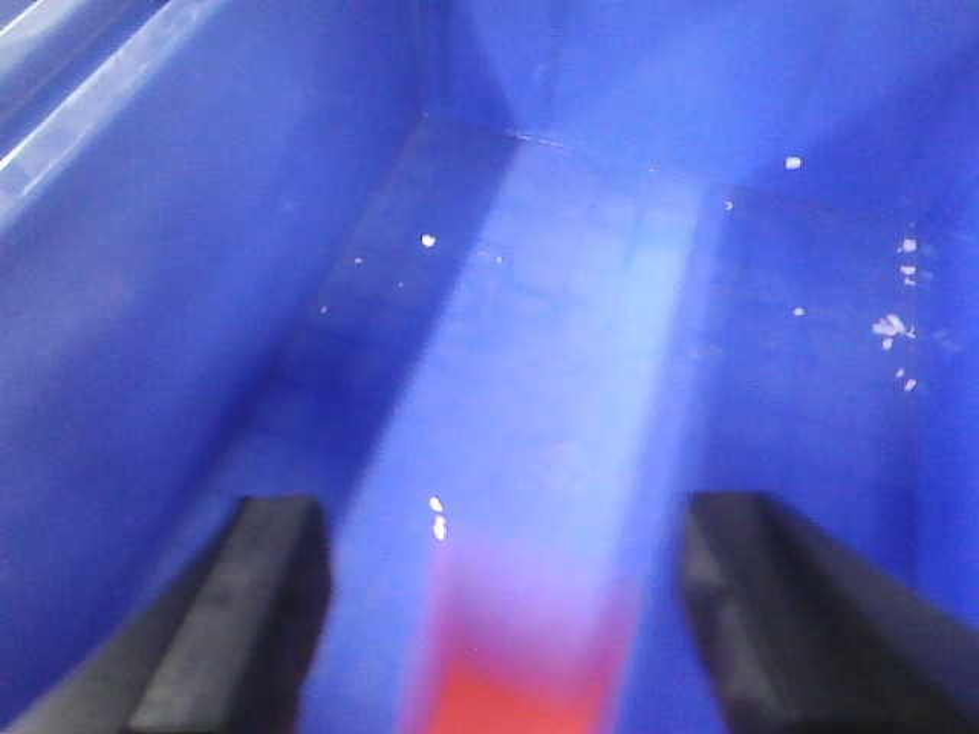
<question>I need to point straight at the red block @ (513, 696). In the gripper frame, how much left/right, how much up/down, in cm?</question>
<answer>1.1 cm right; 15.7 cm down</answer>
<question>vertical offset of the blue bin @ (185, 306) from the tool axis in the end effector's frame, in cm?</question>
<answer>2.4 cm down</answer>
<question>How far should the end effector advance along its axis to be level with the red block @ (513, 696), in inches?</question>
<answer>4.6 in</answer>
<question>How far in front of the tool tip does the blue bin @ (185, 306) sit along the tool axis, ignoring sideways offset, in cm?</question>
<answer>18.1 cm</answer>
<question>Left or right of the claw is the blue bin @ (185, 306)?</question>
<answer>left</answer>
